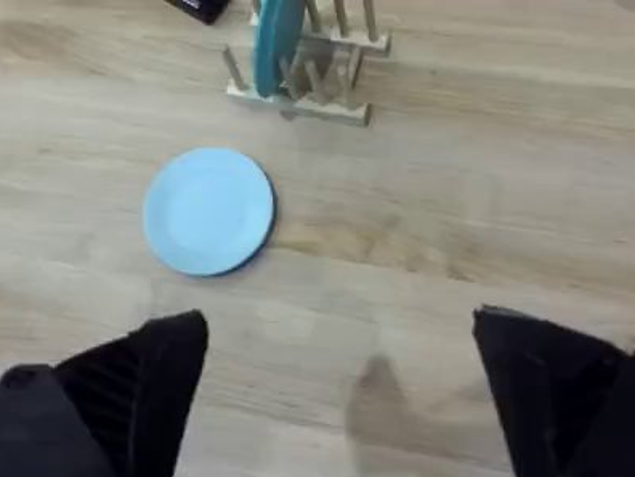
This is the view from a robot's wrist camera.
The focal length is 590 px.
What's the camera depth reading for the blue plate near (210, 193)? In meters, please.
0.507 m
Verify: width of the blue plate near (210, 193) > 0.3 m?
nope
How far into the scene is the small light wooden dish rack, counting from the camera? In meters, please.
0.503 m
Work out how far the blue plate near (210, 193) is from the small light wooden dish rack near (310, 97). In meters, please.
0.119 m
